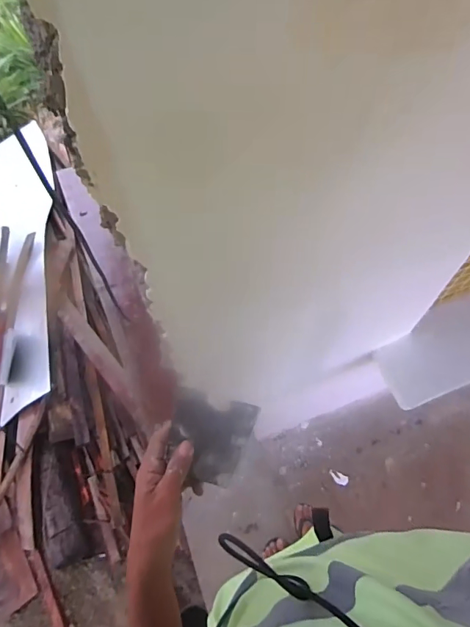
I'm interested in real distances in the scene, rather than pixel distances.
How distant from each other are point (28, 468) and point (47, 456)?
4.65 inches

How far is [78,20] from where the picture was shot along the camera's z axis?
304 mm

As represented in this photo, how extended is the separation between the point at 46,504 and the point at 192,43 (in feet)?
7.79

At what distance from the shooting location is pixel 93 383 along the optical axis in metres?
2.45

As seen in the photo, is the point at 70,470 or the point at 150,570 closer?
the point at 150,570

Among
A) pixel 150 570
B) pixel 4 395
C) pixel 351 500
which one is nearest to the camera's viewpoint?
pixel 150 570

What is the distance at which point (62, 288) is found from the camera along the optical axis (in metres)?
2.73

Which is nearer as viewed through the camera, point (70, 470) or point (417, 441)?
point (417, 441)

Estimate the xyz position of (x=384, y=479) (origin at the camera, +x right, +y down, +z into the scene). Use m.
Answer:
(0.651, 0.725, 1.922)

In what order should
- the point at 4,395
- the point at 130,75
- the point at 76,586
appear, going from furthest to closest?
the point at 4,395 > the point at 76,586 > the point at 130,75

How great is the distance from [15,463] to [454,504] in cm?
212.5

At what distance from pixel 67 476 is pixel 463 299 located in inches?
79.08

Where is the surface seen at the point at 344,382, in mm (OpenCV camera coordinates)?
(499, 315, 2003)

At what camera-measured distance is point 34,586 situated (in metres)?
2.16

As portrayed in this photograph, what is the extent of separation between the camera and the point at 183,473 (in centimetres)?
48.4

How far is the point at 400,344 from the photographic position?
1.36 meters

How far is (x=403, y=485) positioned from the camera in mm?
1910

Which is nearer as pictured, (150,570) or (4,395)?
(150,570)

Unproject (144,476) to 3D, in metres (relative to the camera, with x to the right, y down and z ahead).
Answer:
(-0.099, 0.178, 0.481)

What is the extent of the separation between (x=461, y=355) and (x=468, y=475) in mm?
850

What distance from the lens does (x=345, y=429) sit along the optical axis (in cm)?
198.9

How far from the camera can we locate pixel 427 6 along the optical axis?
382 millimetres

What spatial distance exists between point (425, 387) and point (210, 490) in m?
0.77
